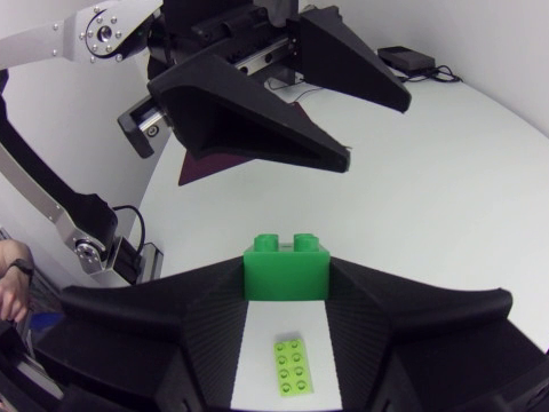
Prompt: Any idea how far the green brick seen at column 286, row 275 is from the point at column 239, row 277 in mm? Roughly is fine. Number only.
Response: 17

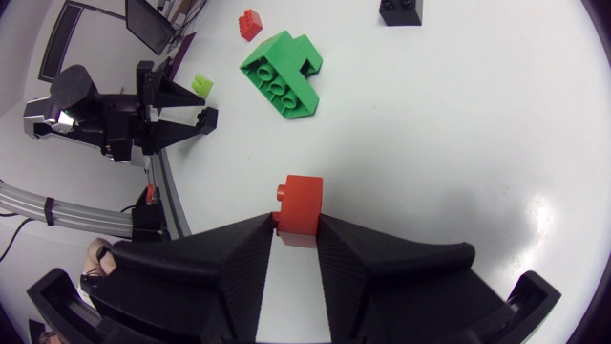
Prompt: Any idea how far the lime brick seen at column 200, row 85 is from the black brick seen at column 403, row 10 in mm? Roughly is fine. Number only.
Response: 342

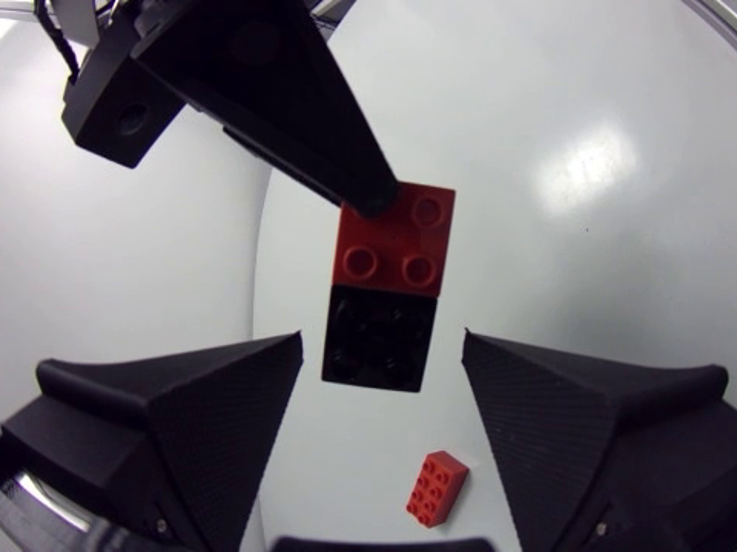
Prompt: Any idea how far the loose red brick seen at column 435, row 489 is from the black brick seen at column 373, row 341 in mm? Roughly is fine. Number only.
Response: 201

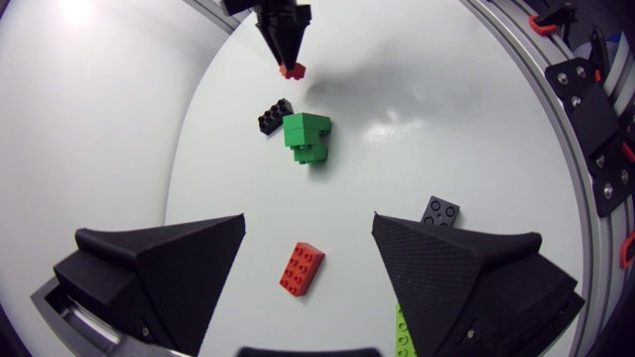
Prompt: Any idea how far the point at column 410, row 125 is from the point at column 382, row 138 in mm? Roughly is fine. Number only.
Response: 38

